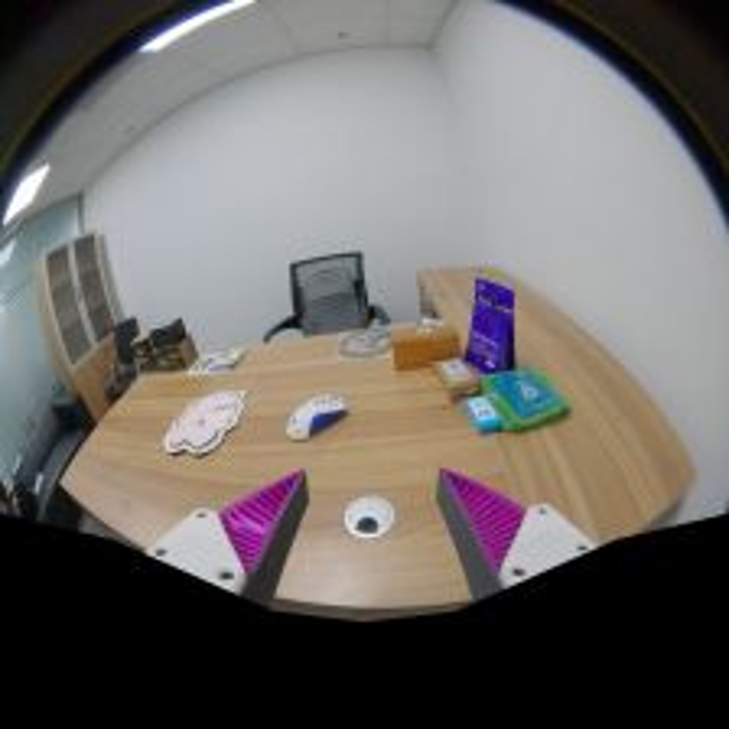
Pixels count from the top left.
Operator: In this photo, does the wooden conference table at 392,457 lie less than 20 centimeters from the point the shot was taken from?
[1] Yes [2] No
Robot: [2]
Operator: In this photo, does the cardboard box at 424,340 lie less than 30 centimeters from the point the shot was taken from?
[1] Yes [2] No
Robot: [2]
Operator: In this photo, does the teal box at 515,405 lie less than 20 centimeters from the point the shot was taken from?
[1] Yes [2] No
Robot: [2]
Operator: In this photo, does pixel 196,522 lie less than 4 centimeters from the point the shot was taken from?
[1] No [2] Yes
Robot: [1]
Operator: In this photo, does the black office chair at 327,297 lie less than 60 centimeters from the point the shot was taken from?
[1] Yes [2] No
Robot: [2]
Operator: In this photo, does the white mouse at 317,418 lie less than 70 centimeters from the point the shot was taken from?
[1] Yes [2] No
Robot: [1]
